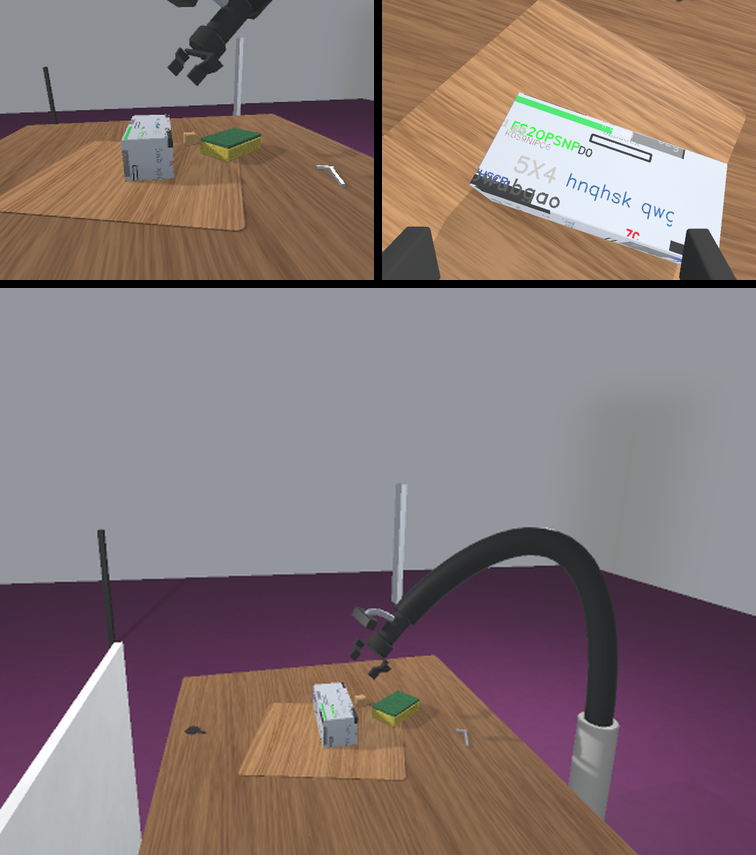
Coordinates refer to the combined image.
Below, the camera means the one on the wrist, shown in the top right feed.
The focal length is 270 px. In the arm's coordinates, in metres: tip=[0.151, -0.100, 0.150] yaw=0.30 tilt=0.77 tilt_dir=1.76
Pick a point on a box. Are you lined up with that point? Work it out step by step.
Box: at (601, 179)
Going straight down, the gripper lands at: (560, 251)
Gap right in the image ~ 0.025 m
Gap up in the image ~ 0.047 m
Image right, in the arm's axes = (cos(yaw), sin(yaw)) = (cos(0.30), sin(0.30)) = (0.955, 0.296)
Image up, in the arm's axes = (-sin(yaw), cos(yaw)) = (-0.296, 0.955)
Move = gap right * image right + gap up * image up = 0.025 * (0.955, 0.296) + 0.047 * (-0.296, 0.955) = (0.010, 0.052) m
New position = tip + move = (0.151, -0.100) + (0.010, 0.052) = (0.161, -0.048) m
Length of the move = sqrt(0.010**2 + 0.052**2) = 0.053 m
Lined up (within 0.02 m)? 0.053 >= 0.02, so no
